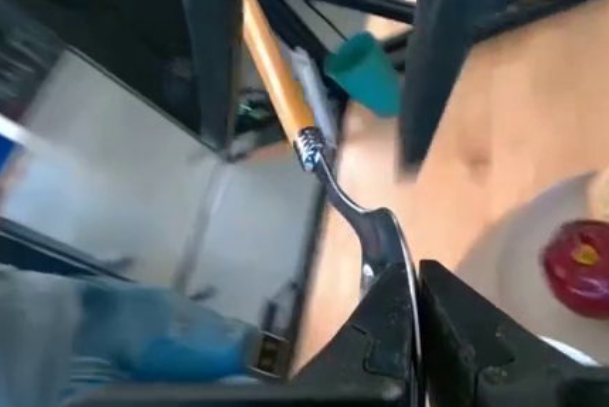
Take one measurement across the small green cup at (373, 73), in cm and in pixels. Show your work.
True span ≈ 6.6 cm
Endpoints: (351, 96), (387, 60)
Apparent span = √((387 − 351)² + (96 − 60)²) = 51 px
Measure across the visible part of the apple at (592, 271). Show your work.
True span ≈ 6.9 cm
Endpoints: (592, 220), (592, 318)
Apparent span = 318 − 220 = 98 px
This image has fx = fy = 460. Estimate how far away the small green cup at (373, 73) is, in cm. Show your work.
Distance = focal length × true span / apparent span = 460 × 6.6 / 51 = 59.5 cm
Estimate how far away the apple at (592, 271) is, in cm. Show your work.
Distance = focal length × true span / apparent span = 460 × 6.9 / 98 = 32.4 cm
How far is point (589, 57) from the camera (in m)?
0.50
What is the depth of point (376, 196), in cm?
59.2
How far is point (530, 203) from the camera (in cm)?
44.1
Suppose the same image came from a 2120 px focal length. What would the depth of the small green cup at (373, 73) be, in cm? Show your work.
Distance = focal length × true span / apparent span = 2120 × 6.6 / 51 = 274.4 cm
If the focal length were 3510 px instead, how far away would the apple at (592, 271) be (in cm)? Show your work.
Distance = focal length × true span / apparent span = 3510 × 6.9 / 98 = 247.1 cm
